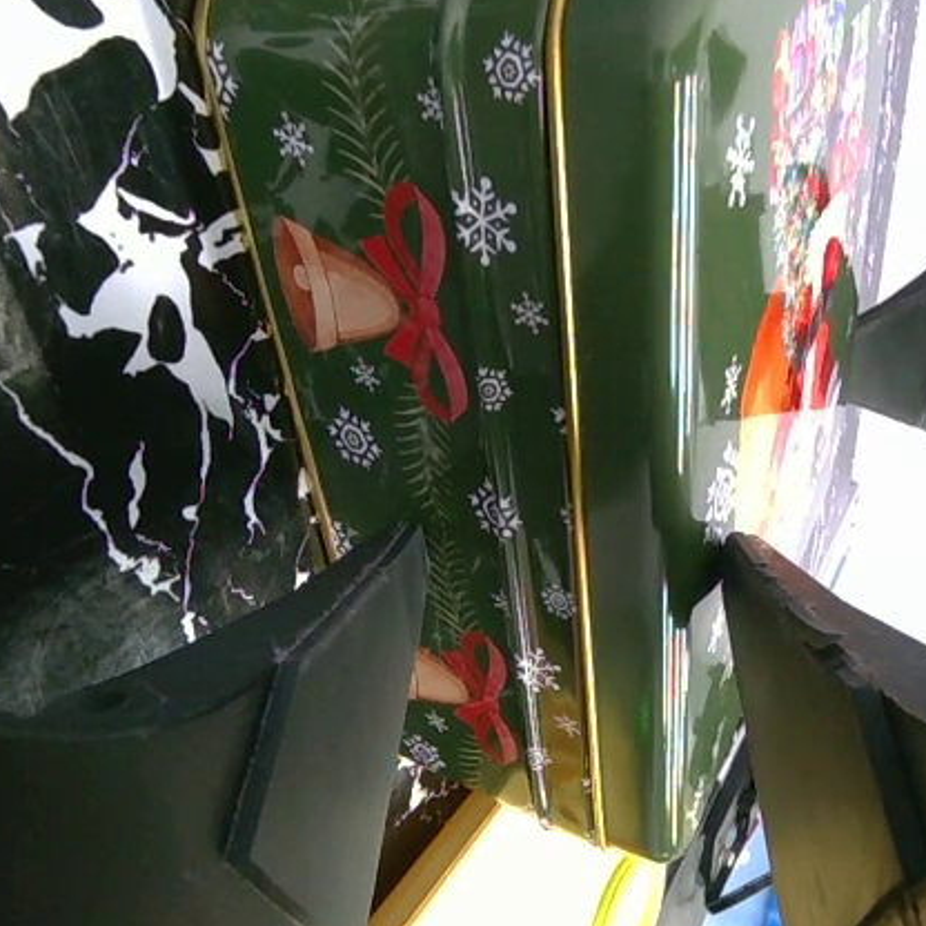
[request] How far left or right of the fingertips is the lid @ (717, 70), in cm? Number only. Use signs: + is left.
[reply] -1.7
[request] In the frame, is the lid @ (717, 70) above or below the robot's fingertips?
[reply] above
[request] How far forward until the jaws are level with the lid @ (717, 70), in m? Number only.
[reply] 0.017
